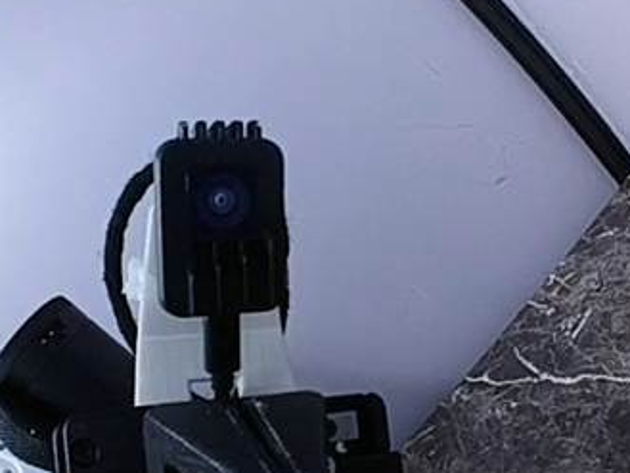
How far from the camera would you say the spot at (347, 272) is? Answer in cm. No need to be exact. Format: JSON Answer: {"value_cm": 75}
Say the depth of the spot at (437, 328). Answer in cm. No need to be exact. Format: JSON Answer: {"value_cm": 77}
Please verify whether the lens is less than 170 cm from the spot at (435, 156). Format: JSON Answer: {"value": true}
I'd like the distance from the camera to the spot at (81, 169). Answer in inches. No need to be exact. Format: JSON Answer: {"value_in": 27}
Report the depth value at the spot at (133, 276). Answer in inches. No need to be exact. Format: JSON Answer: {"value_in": 8}
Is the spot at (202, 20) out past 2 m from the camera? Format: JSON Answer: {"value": false}
